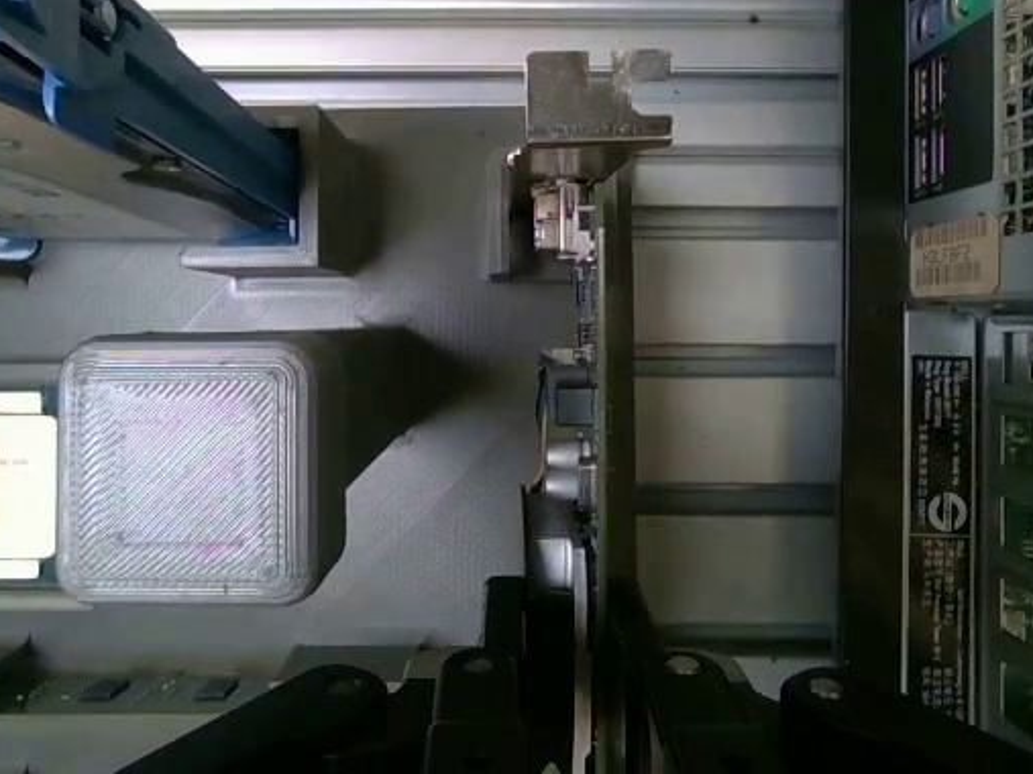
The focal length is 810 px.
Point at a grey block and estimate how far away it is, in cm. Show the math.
Location: (198, 471)
Endpoints: (232, 335), (232, 601)
Apparent size = 601 - 335 = 266 px
Real size: about 2.8 cm
Depth = focal length * real size / apparent size = 810 * 2.8 / 266 = 8.5 cm
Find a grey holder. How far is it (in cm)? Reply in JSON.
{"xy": [418, 408], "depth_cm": 22.4}
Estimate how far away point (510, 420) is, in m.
0.224
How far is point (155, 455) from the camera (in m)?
0.083
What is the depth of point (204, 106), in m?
0.136
